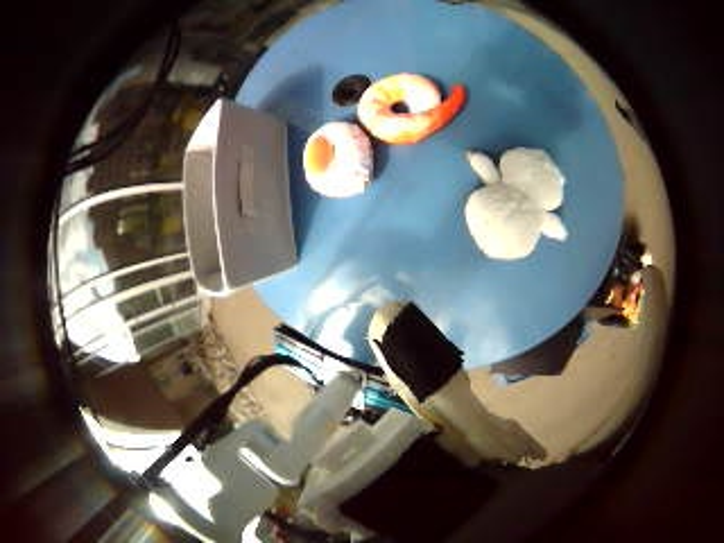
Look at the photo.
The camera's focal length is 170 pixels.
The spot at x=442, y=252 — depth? approximately 231 mm
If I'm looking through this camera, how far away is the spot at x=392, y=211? approximately 247 mm
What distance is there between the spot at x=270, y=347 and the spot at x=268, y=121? approximately 2515 mm
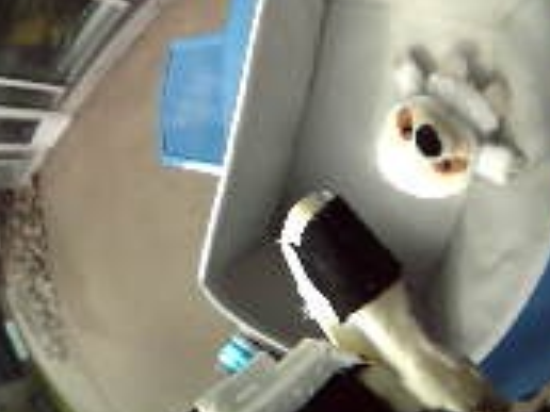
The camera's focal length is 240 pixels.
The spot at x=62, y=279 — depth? approximately 2874 mm
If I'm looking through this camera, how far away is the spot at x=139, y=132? approximately 1498 mm
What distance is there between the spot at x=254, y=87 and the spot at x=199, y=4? approximately 1507 mm
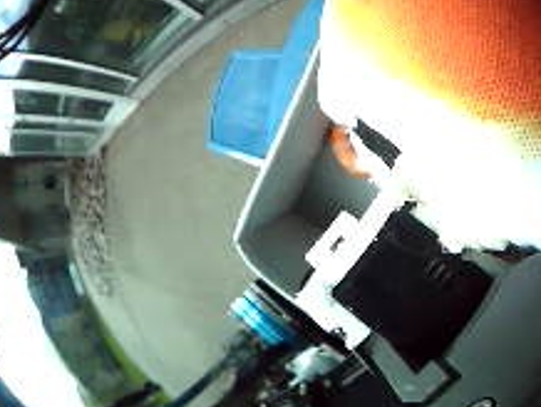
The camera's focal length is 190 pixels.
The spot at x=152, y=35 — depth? approximately 1223 mm
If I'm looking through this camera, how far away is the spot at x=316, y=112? approximately 182 mm
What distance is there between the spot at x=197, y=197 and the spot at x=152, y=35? approximately 1708 mm
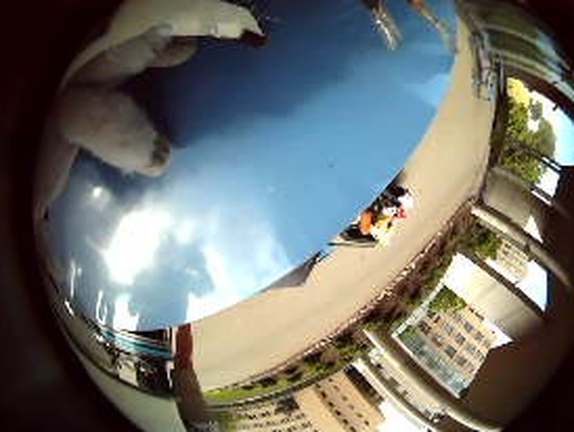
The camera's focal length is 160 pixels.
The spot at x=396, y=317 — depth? approximately 3837 mm
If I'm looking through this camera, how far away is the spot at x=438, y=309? approximately 3765 mm
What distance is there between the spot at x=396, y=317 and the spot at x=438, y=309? approximately 2256 mm
